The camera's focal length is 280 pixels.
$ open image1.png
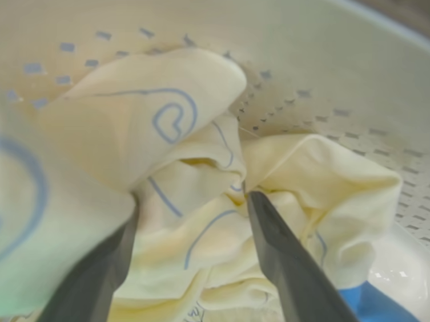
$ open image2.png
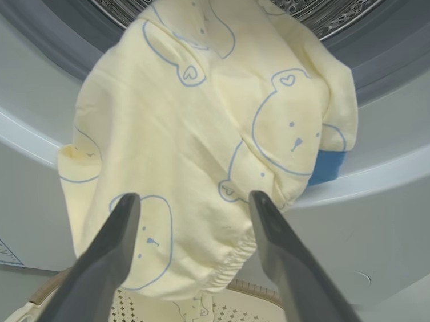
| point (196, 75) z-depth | 17 cm |
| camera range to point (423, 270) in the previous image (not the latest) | 22 cm |
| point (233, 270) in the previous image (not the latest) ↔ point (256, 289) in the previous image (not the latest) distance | 3 cm |
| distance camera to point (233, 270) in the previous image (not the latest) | 15 cm |
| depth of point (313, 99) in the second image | 18 cm |
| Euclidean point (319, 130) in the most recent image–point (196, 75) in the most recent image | 9 cm |
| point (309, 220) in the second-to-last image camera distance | 14 cm |
